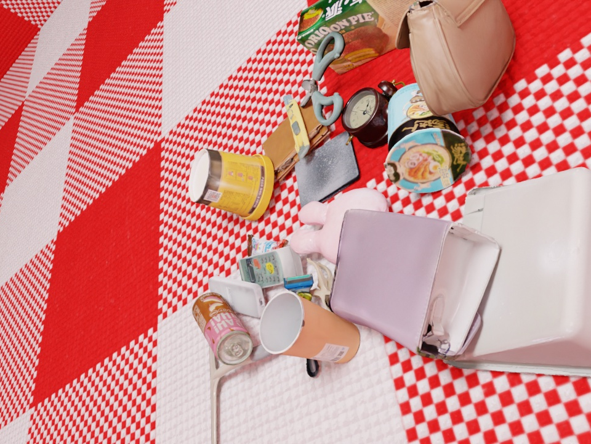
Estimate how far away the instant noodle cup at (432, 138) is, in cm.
75.0
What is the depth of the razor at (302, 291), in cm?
79.4
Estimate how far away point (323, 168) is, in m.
0.905
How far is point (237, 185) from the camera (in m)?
0.921
